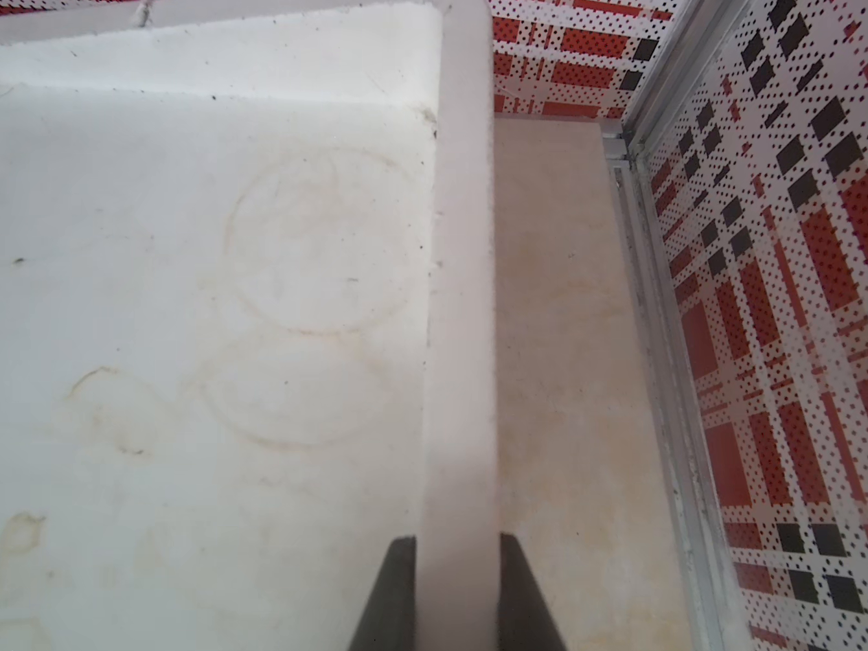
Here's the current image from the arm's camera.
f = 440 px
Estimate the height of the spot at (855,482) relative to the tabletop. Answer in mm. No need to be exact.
About 101 millimeters

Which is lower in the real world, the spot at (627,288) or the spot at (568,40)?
The spot at (627,288)

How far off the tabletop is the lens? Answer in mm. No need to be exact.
About 377 millimeters

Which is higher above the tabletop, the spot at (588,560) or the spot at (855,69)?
The spot at (855,69)

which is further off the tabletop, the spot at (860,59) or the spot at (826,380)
The spot at (860,59)

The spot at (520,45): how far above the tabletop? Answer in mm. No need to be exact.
About 59 millimeters

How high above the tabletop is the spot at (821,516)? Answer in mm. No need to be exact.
About 66 millimeters

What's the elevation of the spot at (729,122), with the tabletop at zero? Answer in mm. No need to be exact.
About 93 millimeters

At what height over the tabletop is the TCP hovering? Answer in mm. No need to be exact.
About 271 millimeters

